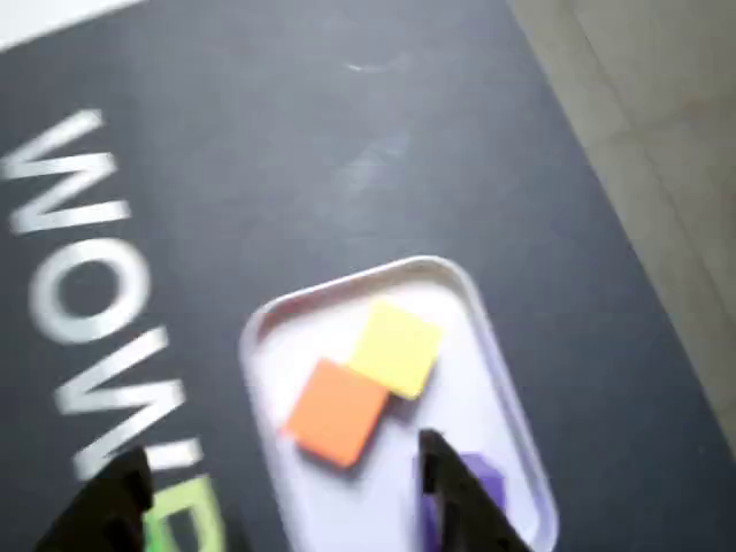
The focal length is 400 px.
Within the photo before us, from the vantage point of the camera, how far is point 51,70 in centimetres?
15.9

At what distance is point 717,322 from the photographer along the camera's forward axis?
830mm

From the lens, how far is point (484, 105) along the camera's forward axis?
0.163m

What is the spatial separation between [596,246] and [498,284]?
4.4cm

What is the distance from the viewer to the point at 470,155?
160 mm

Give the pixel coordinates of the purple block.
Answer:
(482, 480)

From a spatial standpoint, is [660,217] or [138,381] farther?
[660,217]

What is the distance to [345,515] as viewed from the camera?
0.442 feet

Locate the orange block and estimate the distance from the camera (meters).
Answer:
(337, 409), 0.129 meters

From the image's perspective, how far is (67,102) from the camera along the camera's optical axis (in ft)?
0.516

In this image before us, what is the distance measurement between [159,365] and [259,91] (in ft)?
0.364

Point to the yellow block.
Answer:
[397,349]

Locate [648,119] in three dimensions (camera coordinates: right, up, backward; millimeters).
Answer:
(613, 353, -864)

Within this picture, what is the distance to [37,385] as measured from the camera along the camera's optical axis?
0.465ft

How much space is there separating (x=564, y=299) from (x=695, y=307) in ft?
2.994

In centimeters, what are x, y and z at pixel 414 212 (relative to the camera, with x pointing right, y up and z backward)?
(1.9, 2.7, -15.6)

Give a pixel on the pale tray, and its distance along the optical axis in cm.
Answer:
[262, 329], 14.6 cm

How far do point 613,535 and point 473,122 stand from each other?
162mm

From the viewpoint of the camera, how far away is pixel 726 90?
0.898 meters
